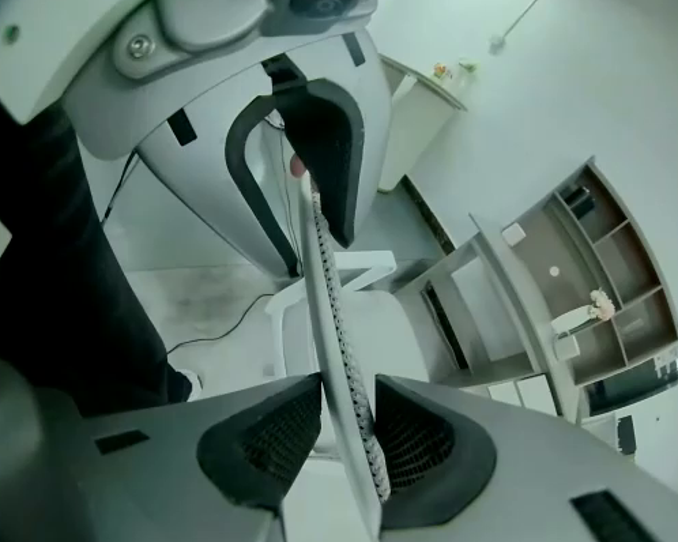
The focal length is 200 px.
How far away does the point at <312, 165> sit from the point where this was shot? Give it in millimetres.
approximately 123 mm
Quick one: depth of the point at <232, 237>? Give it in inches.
approximately 3.3 in
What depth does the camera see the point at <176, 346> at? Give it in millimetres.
approximately 689 mm
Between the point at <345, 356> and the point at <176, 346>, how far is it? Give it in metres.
approximately 0.926 m
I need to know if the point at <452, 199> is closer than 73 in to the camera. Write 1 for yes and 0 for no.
1
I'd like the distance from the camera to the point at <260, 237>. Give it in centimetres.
approximately 8.9 cm
